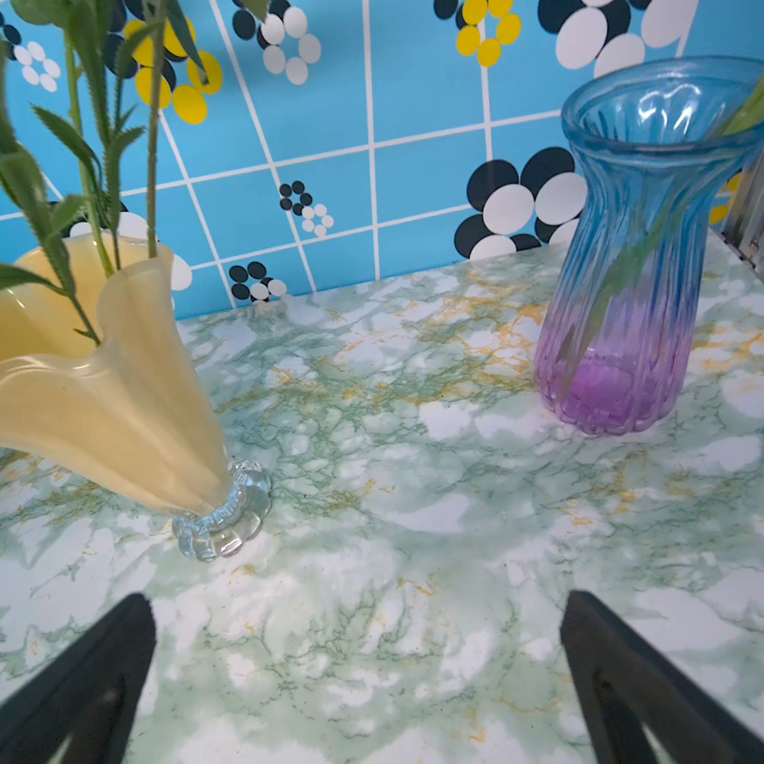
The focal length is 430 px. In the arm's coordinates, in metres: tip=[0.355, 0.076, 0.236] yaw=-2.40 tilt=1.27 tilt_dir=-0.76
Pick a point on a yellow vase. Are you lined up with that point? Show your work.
Yellow vase: at (108, 409)
Going straight down, the gripper lands at: (433, 757)
Gap right in the picture ≈ -0.138 m
Gap up in the picture ≈ 0.116 m
Picture right, in the arm's axes = (cos(yaw), sin(yaw)) = (cos(-2.40), sin(-2.40)) = (-0.737, -0.675)
Picture up, in the arm's axes = (-sin(yaw), cos(yaw)) = (0.675, -0.737)
Move = gap right × picture right + gap up × picture up = -0.138 × (-0.737, -0.675) + 0.116 × (0.675, -0.737) = (0.180, 0.008) m
Target = tip + move = (0.355, 0.076) + (0.180, 0.008) = (0.535, 0.084) m
Distance to move = √(0.180² + 0.008²) = 0.180 m
Lined up (within 0.02 m)? 0.180 ≥ 0.02, so no
